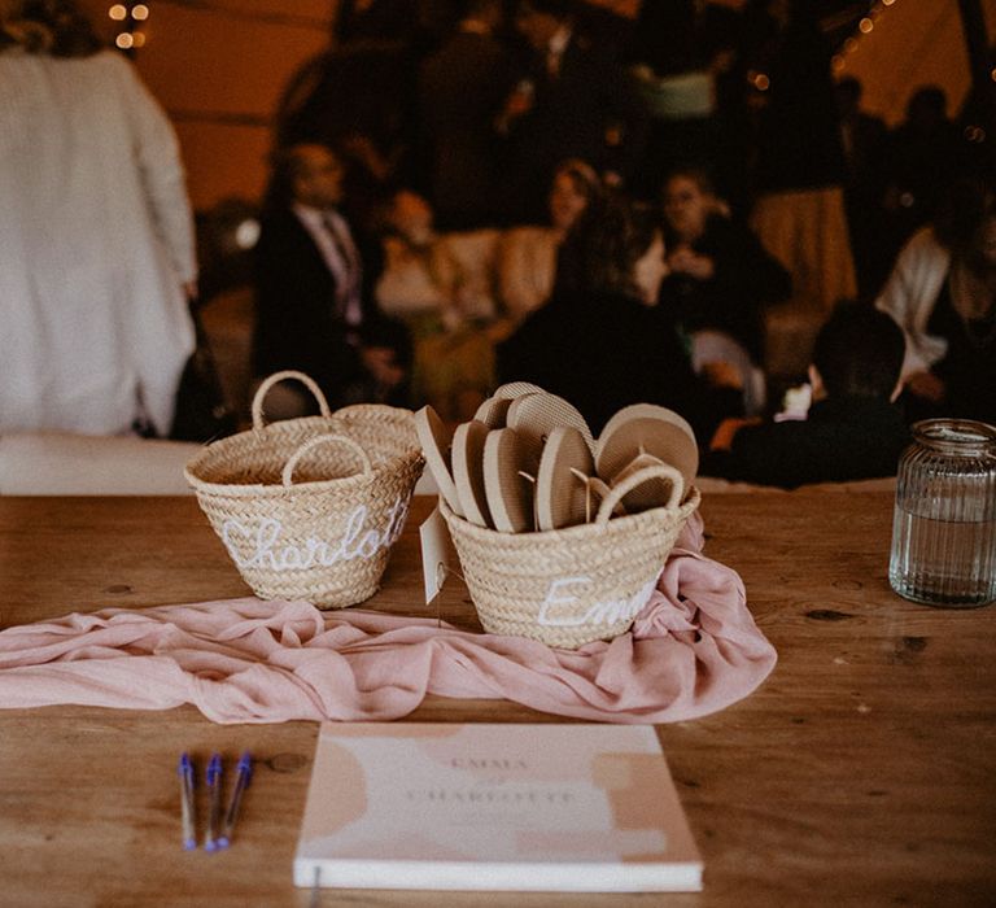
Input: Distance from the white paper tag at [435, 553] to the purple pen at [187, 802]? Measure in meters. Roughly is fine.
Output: roughly 0.39 meters
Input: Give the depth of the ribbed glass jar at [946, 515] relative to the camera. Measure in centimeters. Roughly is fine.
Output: roughly 162 centimeters
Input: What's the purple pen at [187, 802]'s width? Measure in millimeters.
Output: roughly 10 millimeters
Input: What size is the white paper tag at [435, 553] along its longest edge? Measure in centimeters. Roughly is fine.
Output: roughly 10 centimeters
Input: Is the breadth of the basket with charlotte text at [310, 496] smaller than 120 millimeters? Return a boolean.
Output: false
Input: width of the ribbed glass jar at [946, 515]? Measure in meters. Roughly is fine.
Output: roughly 0.11 meters
